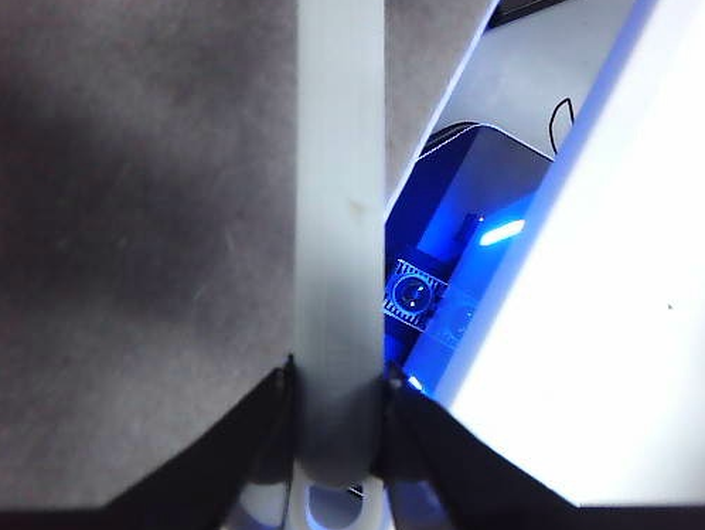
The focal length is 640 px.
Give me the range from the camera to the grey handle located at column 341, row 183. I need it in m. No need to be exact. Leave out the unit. 0.12
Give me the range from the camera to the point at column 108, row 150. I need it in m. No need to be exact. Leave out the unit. 0.21
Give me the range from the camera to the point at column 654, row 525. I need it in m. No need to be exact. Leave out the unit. 0.06
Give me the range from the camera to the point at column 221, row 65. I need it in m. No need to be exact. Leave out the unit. 0.21
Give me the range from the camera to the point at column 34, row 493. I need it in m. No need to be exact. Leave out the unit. 0.20
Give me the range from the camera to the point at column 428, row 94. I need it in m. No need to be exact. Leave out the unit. 0.22
